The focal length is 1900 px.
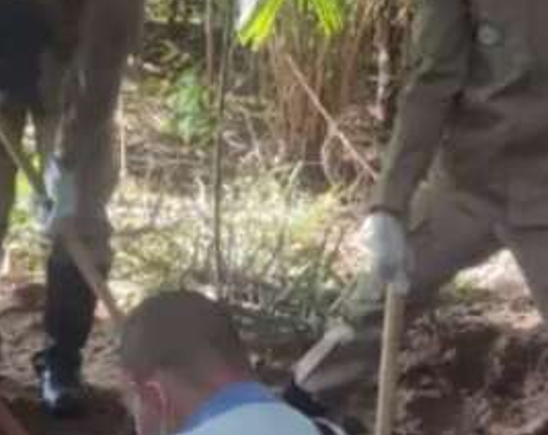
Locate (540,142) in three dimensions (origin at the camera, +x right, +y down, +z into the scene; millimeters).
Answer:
(643, -181, 4613)

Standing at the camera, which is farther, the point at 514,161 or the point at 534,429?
the point at 534,429

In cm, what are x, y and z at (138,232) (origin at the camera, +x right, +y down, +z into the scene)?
(-53, 6, 742)

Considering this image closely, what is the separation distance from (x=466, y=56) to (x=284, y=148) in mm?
3854

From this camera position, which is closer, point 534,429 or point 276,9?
point 534,429

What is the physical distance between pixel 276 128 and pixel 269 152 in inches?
4.6

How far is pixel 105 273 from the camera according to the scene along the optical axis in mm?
5880

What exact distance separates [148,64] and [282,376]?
12.7ft

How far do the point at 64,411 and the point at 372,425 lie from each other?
0.93 m

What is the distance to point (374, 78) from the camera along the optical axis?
862cm

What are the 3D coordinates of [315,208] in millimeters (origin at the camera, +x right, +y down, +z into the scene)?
(166, -37, 7716)

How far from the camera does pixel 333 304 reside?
6570 millimetres

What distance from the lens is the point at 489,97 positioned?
15.3ft

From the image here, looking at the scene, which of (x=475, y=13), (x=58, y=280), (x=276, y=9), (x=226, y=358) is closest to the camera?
(x=226, y=358)

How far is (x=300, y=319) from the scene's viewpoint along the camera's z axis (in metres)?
6.48

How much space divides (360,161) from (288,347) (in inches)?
76.3

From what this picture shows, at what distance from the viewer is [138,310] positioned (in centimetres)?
322

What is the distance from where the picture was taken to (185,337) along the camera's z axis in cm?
307

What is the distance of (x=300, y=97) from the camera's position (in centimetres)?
847

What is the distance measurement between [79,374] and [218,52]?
345 cm

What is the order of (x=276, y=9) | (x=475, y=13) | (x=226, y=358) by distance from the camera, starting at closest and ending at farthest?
(x=226, y=358)
(x=475, y=13)
(x=276, y=9)

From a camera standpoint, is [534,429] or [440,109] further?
[534,429]

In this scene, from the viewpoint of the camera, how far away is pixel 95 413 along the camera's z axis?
5.83 m
